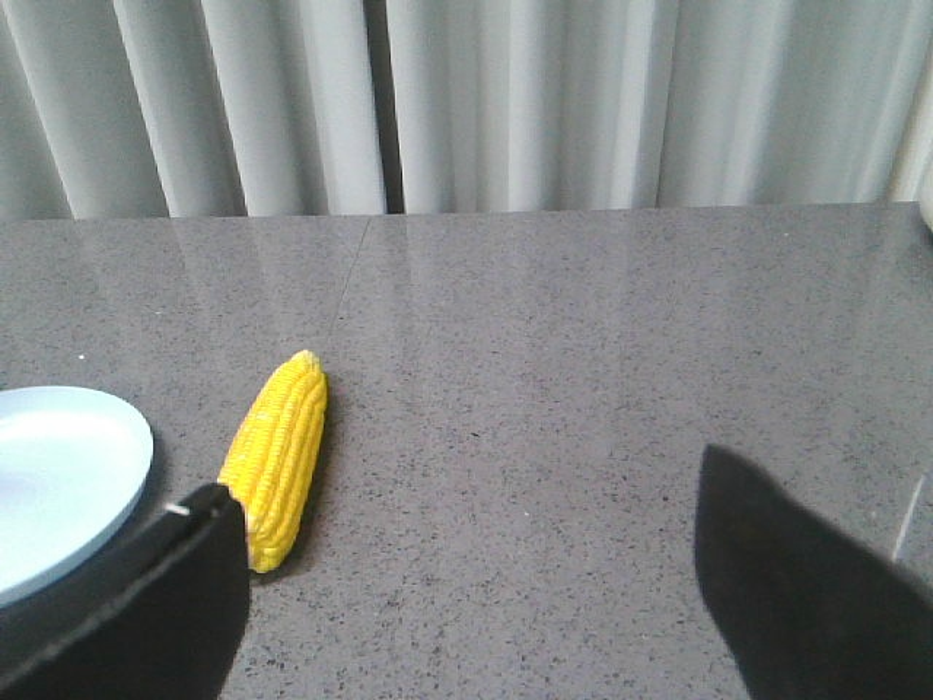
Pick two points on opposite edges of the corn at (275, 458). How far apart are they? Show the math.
Real size ≈ 4.8 cm
Edges: (231, 446), (312, 469)
Apparent size = √((312 − 231)² + (469 − 446)²) = 84 px
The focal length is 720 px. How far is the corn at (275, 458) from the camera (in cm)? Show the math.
Depth = focal length × real size ÷ apparent size = 720 × 4.8 ÷ 84 = 41.1 cm
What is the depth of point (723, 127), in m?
0.757
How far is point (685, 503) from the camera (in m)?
0.422
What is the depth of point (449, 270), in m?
0.676
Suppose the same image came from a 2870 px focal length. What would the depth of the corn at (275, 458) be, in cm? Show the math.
Depth = focal length × real size ÷ apparent size = 2870 × 4.8 ÷ 84 = 164.0 cm
